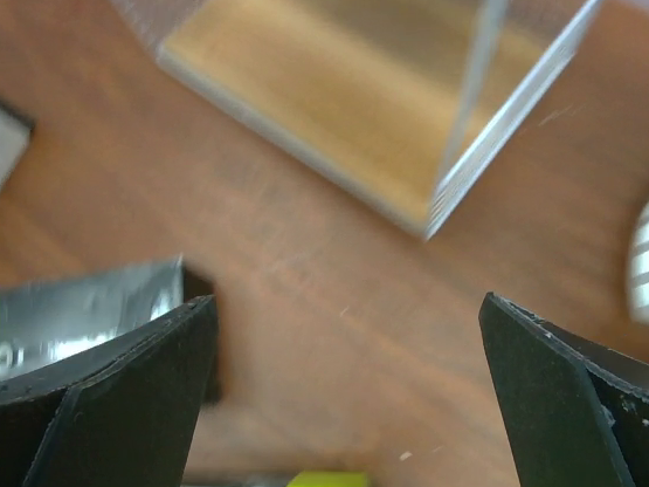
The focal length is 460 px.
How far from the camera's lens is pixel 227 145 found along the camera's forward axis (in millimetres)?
406

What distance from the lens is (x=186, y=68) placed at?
437 millimetres

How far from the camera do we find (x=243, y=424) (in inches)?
12.98

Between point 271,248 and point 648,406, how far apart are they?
320 mm

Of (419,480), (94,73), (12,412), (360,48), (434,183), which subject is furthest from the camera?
(94,73)

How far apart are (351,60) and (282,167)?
120 mm

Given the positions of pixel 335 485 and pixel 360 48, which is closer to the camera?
pixel 335 485

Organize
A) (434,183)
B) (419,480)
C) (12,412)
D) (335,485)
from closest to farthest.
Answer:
(12,412) < (335,485) < (419,480) < (434,183)

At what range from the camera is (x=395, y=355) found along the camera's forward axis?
1.084 ft

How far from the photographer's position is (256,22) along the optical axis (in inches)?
17.41

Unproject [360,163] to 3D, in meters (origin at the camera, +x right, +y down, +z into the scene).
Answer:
(0.030, -0.066, 0.381)

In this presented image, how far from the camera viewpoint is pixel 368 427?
31.7 centimetres

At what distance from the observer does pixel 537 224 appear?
1.137ft

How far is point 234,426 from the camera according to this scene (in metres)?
0.33

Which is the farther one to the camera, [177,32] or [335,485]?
[177,32]

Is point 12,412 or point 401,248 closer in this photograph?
point 12,412

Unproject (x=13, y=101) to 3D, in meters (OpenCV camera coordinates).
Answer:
(-0.295, -0.135, 0.452)

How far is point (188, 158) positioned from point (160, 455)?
333mm

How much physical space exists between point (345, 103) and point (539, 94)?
0.533ft

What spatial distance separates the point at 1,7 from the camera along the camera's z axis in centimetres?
49.4

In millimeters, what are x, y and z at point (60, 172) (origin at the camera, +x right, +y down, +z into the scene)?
(-234, -63, 419)

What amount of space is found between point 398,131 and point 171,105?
208 mm

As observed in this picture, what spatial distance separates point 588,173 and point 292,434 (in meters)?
0.30
